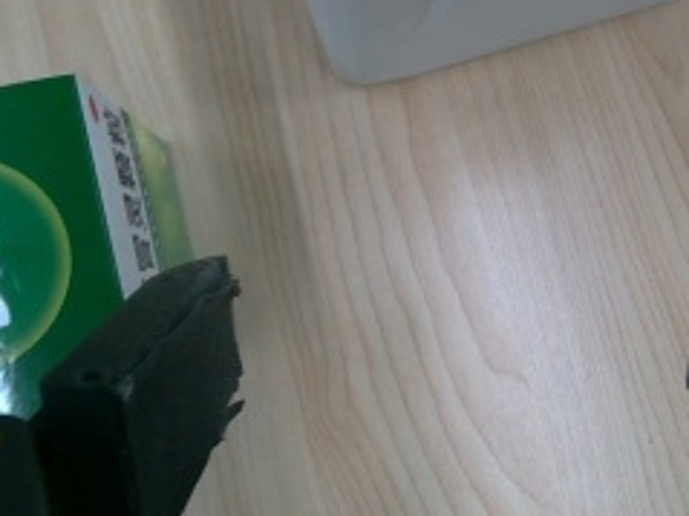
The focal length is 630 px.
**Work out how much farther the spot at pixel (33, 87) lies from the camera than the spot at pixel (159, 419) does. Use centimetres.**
9.3 centimetres

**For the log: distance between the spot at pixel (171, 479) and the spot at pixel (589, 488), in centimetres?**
19.9 centimetres

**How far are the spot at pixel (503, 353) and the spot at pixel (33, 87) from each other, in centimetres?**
17.2 centimetres

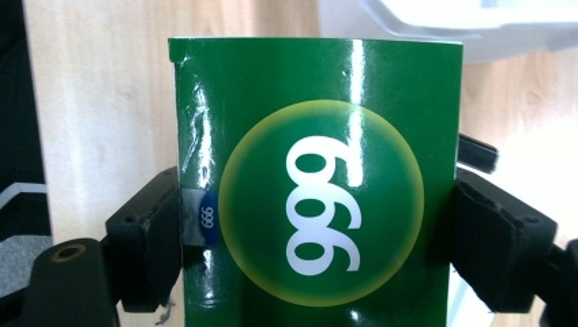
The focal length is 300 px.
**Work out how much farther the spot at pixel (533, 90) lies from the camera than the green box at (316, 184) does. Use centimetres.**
18.4 centimetres

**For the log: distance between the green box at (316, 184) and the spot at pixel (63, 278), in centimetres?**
5.7 centimetres

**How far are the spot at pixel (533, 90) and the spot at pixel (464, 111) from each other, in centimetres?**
6.9 centimetres

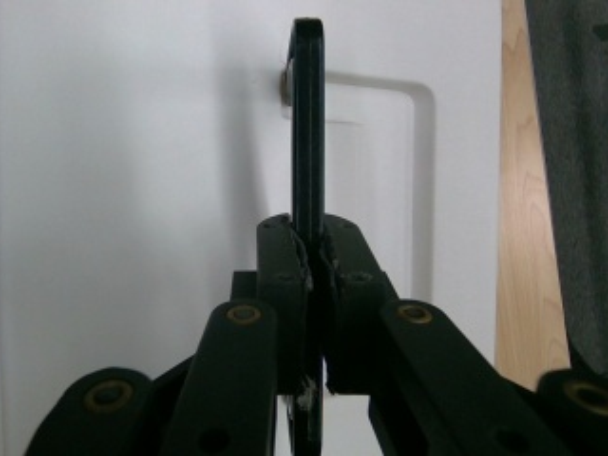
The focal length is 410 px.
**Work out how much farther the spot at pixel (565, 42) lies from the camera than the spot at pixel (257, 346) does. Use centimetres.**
110.3 centimetres

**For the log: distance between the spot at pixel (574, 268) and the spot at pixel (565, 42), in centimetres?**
62.0 centimetres

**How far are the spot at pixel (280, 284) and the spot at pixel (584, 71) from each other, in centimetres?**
142.4 centimetres

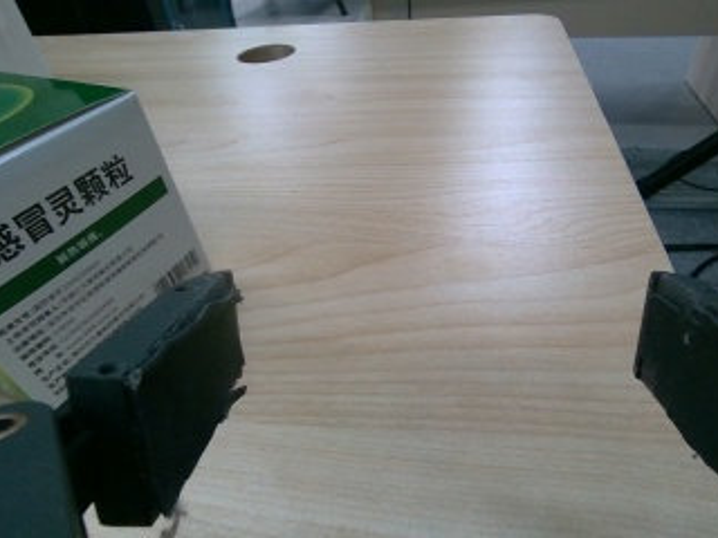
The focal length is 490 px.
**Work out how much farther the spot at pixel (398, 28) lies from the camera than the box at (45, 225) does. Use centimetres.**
31.7 centimetres

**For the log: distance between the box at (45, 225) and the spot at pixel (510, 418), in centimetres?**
13.1 centimetres

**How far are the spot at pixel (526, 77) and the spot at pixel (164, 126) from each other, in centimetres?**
24.2 centimetres

